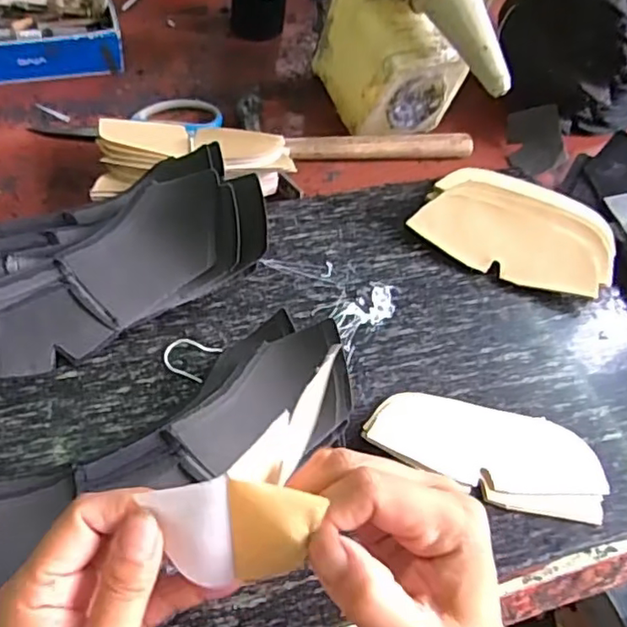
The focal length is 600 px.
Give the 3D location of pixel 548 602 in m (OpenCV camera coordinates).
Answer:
(0.163, 0.203, 0.434)

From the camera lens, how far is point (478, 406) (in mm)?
468

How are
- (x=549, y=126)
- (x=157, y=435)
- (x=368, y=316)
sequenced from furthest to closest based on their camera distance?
(x=549, y=126), (x=368, y=316), (x=157, y=435)

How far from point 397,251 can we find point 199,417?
0.836 feet

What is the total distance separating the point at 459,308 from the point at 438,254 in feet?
0.194

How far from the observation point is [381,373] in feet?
1.570

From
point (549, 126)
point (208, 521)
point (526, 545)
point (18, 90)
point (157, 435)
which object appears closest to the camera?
point (208, 521)

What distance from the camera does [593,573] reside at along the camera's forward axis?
445 millimetres

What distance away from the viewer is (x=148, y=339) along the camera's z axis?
46.1cm

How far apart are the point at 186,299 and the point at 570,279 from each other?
1.085ft

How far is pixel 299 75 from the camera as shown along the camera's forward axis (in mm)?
686

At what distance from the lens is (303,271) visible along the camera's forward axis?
1.724 feet

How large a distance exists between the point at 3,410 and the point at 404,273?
34.3 centimetres

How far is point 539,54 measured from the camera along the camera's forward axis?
25.88 inches

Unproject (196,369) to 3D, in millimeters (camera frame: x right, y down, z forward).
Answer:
(-90, 43, 451)

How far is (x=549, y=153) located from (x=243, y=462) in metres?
0.551

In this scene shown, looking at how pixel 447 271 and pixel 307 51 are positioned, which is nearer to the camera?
pixel 447 271

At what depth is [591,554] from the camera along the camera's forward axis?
17.34 inches

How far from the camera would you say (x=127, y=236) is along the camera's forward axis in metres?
0.449

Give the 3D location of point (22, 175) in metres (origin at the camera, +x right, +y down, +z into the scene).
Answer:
(-0.280, -0.132, 0.558)

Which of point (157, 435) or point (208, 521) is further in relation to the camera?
point (157, 435)

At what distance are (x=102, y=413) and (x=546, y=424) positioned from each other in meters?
0.327
